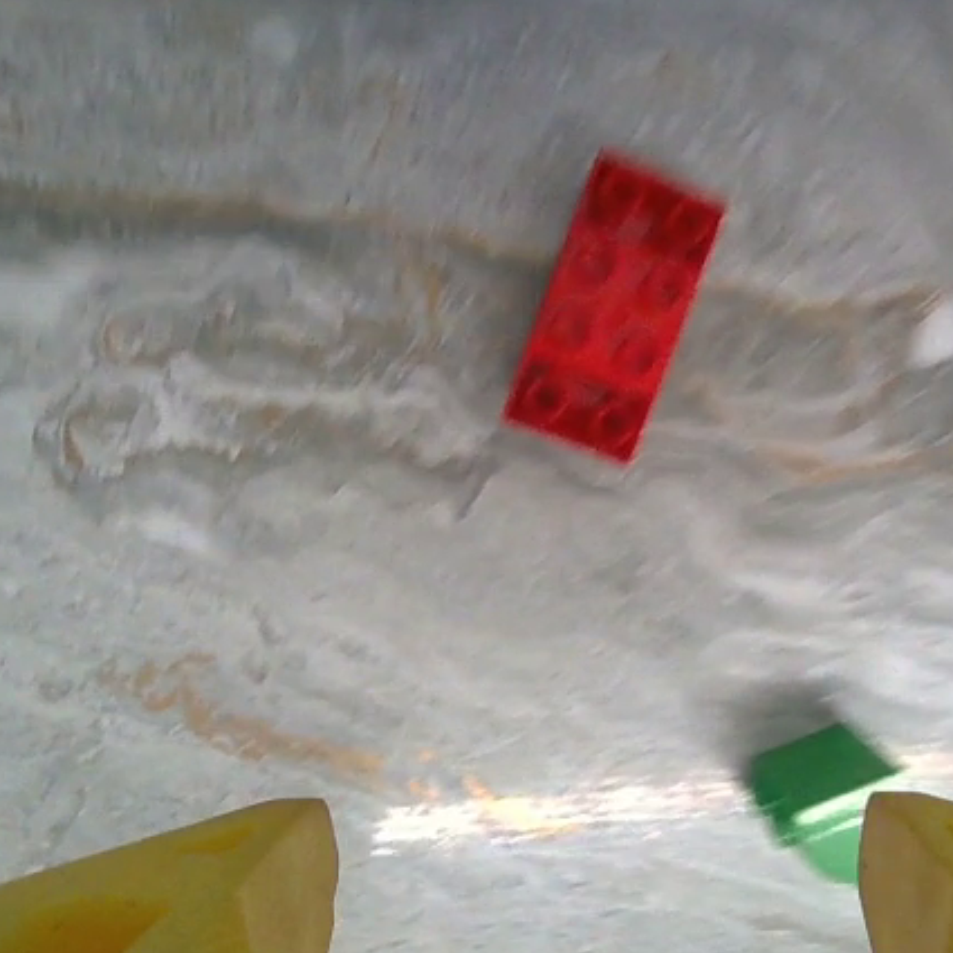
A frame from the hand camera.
The small red plastic brick at <628, 267> — how long is it? Use m.
0.063 m end to end.
Judging by the image, how wide do you think the small red plastic brick at <628, 267> is? Use m.
Around 0.031 m, I'd say.
camera to the small red plastic brick at <628, 267> distance pls
Use m.
The camera is 0.197 m from the small red plastic brick at <628, 267>.
